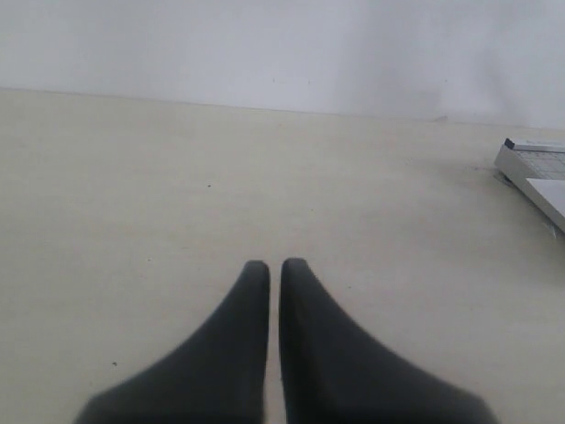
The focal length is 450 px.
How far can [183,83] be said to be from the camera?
633mm

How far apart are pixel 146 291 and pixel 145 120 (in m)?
0.312

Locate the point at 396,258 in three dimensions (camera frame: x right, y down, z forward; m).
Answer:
(0.106, 0.043, 0.424)

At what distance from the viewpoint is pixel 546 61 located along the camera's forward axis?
0.671 meters

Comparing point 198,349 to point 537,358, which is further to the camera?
point 537,358

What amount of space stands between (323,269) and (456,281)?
119 mm

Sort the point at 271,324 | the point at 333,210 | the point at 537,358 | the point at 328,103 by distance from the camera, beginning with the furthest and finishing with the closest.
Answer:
the point at 328,103 > the point at 333,210 > the point at 537,358 > the point at 271,324

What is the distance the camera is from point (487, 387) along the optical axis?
12.70 inches

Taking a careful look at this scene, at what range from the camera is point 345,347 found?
7.5cm

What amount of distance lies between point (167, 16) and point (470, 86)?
45.2 centimetres

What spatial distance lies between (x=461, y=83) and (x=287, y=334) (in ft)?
2.213

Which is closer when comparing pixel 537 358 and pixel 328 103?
pixel 537 358

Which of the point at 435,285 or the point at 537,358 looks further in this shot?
the point at 435,285

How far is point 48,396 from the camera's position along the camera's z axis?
0.278 m

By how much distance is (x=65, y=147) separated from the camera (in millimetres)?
514

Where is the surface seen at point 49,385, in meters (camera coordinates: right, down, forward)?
(-0.143, 0.106, 0.283)

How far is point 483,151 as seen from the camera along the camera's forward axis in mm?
644

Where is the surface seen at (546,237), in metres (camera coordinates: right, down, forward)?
(0.277, 0.026, 0.485)

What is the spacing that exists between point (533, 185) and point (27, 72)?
64.7 centimetres

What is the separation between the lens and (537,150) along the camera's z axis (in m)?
0.576

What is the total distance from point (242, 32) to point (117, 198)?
29.4 centimetres

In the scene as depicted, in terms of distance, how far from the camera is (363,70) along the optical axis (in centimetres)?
64.9

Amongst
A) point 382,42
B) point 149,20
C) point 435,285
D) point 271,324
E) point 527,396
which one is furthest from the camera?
point 382,42
